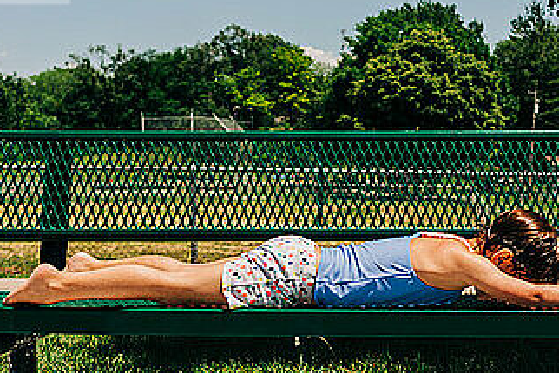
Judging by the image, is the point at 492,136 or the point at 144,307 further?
the point at 492,136

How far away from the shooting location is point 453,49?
69.8 metres

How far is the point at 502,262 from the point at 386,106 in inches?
2515

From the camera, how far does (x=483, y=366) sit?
5847 millimetres

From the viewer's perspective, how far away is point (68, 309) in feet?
11.1

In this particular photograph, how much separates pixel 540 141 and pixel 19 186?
2.14 meters

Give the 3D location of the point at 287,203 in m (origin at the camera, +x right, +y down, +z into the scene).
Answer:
(0.03, 0.07, 4.27)

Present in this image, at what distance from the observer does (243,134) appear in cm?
425

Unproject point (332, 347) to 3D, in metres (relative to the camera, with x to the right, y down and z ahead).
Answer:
(0.33, 1.02, 6.52)

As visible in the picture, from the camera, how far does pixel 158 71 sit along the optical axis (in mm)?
72951

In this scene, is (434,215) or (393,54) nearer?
(434,215)

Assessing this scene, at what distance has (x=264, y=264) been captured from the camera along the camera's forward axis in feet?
11.4

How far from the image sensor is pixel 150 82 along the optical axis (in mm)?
72133

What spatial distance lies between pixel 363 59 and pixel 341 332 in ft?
245

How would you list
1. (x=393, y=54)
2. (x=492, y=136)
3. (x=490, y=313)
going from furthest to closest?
(x=393, y=54) > (x=492, y=136) > (x=490, y=313)

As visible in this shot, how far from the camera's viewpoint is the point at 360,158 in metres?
4.34

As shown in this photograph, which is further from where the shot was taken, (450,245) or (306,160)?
(306,160)

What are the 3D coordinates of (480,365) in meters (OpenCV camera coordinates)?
(1.16, 1.03, 5.91)

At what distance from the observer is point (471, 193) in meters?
4.27

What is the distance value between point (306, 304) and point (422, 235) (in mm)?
479

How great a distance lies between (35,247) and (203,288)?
12.7m

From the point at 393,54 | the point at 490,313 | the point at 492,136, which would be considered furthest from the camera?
the point at 393,54

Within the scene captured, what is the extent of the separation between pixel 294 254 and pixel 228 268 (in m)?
0.23
